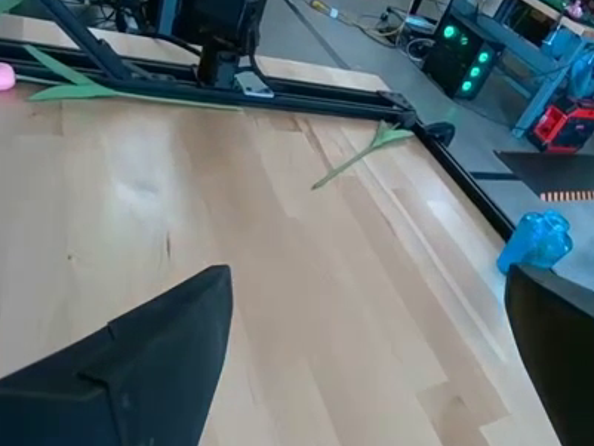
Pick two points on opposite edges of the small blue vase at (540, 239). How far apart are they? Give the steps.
Actual size ~ 8.0 cm
Endpoints: (506, 244), (570, 236)
Size in pixels = sqrt((570 - 506)**2 + (244 - 236)**2) = 64 px
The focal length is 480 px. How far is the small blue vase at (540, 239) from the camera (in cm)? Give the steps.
Distance from the camera = focal length * actual size / size in pixels = 480 * 8.0 / 64 = 60.0 cm
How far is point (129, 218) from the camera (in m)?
0.500
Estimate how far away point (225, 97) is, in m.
0.730
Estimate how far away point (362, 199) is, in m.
0.676
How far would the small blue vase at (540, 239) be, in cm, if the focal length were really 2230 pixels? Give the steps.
Distance from the camera = focal length * actual size / size in pixels = 2230 * 8.0 / 64 = 278.8 cm
